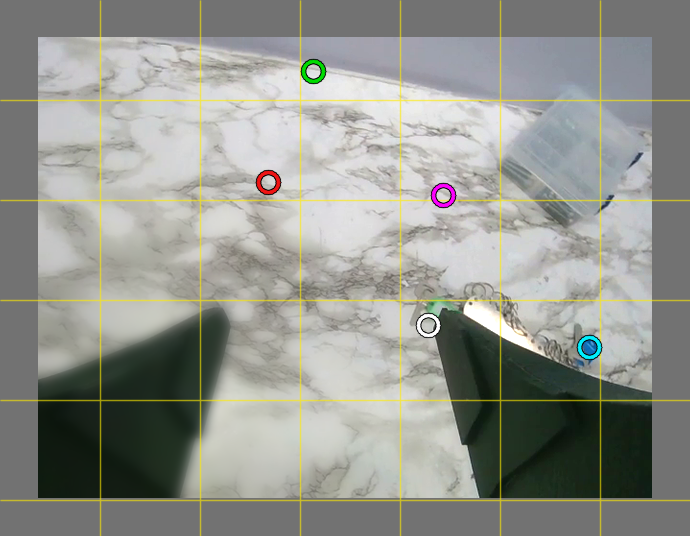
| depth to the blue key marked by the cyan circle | 426 millimetres |
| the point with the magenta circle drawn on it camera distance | 469 millimetres |
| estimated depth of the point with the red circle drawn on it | 420 millimetres |
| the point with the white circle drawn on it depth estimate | 394 millimetres |
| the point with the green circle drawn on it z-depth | 505 millimetres |
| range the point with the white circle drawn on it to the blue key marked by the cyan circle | 197 millimetres |
